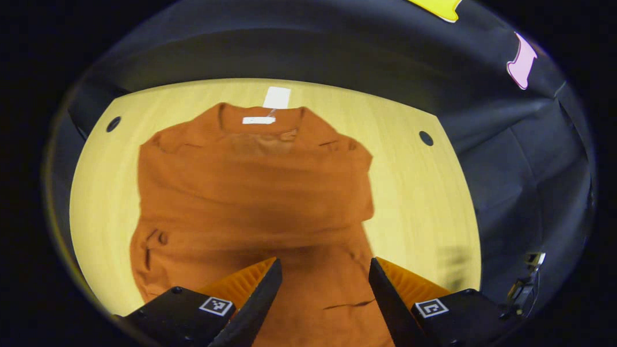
Operator: Depth estimate for the spot at x=400, y=297, please.
Robot: 70 millimeters
Operator: Depth estimate for the spot at x=330, y=151, please.
Robot: 348 millimeters
Operator: Depth estimate for the spot at x=395, y=219, please.
Robot: 320 millimeters
Operator: Depth estimate for the spot at x=379, y=130, please.
Robot: 410 millimeters
